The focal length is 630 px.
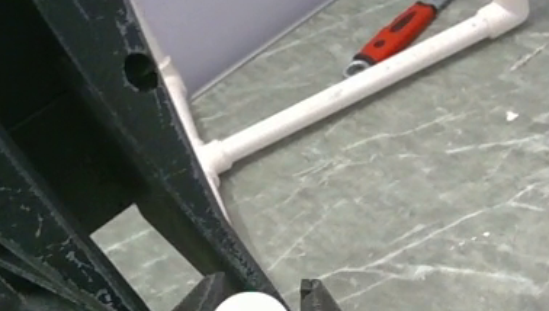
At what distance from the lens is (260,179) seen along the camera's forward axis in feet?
2.117

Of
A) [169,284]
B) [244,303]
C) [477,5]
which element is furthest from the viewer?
[477,5]

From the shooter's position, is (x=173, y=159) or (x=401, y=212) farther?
(x=401, y=212)

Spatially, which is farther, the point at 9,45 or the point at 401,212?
the point at 401,212

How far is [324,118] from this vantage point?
2.207ft

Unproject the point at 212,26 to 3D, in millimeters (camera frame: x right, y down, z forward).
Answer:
(-79, -163, 823)

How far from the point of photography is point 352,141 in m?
0.635

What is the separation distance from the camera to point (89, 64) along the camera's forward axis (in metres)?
0.143

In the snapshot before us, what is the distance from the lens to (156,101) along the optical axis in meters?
0.150

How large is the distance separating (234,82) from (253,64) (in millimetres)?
33

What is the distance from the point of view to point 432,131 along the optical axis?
0.606 meters

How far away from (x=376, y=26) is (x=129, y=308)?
66.0 centimetres

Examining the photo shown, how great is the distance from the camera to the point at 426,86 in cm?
65.4

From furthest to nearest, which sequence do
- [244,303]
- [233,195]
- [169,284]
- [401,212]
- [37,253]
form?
[233,195], [169,284], [401,212], [37,253], [244,303]

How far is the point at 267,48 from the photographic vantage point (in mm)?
811

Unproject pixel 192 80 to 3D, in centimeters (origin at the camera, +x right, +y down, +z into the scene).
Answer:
(-10.7, -9.7, 84.0)

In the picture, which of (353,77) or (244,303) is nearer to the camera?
(244,303)

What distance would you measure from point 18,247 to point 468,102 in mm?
542

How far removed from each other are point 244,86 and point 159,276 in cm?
27.2

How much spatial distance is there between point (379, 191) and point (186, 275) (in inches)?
7.75

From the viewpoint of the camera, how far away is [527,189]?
1.703 feet

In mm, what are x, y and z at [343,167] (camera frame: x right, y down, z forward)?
(67, 13, 614)

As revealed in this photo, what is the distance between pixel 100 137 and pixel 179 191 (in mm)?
27
